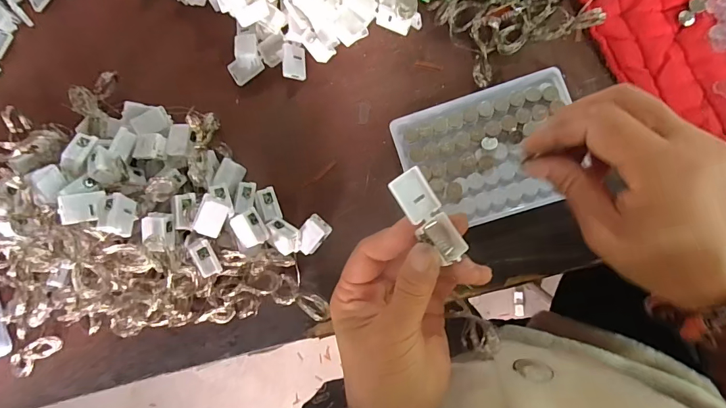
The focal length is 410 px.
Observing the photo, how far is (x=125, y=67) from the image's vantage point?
0.353m

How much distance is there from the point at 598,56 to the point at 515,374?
0.779 feet

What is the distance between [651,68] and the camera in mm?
293

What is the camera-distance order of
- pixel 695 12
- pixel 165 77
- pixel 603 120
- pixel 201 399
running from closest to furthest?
pixel 603 120 < pixel 695 12 < pixel 165 77 < pixel 201 399

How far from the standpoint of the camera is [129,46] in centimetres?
36.0

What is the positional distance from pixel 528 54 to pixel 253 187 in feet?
0.780

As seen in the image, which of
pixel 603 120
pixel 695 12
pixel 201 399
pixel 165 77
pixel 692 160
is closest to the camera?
pixel 692 160

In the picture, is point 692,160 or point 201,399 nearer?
point 692,160

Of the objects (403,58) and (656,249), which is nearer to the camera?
(656,249)

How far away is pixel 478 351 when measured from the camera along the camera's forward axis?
0.250 m

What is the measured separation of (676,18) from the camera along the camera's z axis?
0.295 m

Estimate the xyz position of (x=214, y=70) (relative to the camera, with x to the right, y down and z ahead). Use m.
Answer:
(-0.128, -0.116, 0.353)

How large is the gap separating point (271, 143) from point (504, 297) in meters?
0.780

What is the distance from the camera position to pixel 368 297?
251 mm

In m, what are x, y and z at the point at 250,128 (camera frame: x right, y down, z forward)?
(-0.095, -0.064, 0.345)

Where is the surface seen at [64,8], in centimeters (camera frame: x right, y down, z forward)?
(-28.3, -18.5, 38.6)

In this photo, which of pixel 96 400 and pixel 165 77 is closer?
pixel 165 77

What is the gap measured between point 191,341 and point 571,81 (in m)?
0.362

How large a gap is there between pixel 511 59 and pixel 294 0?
0.574 feet

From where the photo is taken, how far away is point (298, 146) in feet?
1.105

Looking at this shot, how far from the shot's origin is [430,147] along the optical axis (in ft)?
0.996

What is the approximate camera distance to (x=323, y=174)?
331 millimetres

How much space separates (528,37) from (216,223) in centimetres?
27.1
